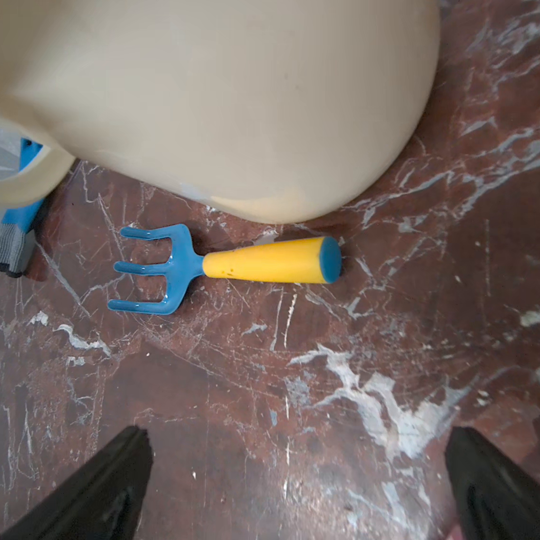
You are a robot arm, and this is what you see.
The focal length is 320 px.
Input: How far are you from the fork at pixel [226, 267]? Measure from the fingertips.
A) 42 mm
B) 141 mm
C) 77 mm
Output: B
